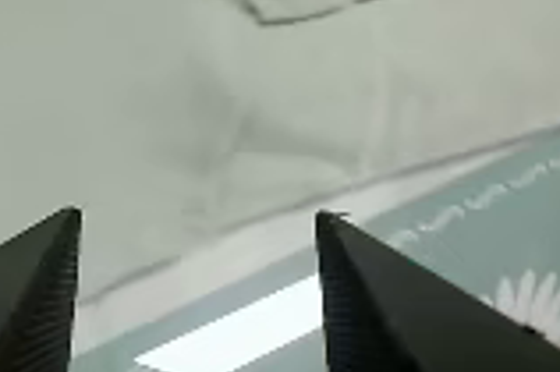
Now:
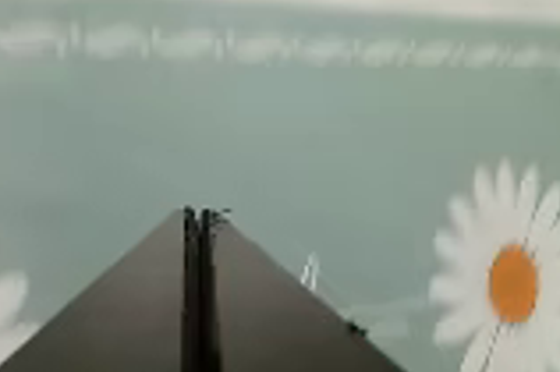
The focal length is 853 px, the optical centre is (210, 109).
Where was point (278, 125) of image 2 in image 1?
[312, 367]
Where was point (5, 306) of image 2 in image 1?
out of view
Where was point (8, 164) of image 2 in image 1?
out of view
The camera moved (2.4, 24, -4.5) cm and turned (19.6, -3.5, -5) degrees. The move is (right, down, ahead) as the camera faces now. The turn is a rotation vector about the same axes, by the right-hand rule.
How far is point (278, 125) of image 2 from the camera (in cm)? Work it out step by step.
Match in image 1: (312, 367)
Lens distortion: small
Without the rotation = (312, 367) rotated by (-19.6, 3.5, 5) degrees = (349, 756)
Disparity in y = 756 − 125 = 631 px
Pixels from centre = 756 − 109 = 647 px
Depth = (focal length × move down − pixels from centre × move ahead) / disparity = (853 × 24 − 647 × (-4.5)) / 631 = (20472 − (-2911.5)) / 631 = 23383.5 / 631 = 37.1 cm
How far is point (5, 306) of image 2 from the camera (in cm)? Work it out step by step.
Match in image 1: out of view, so can't triangulate
Depth by eye ≈ 30.5 cm
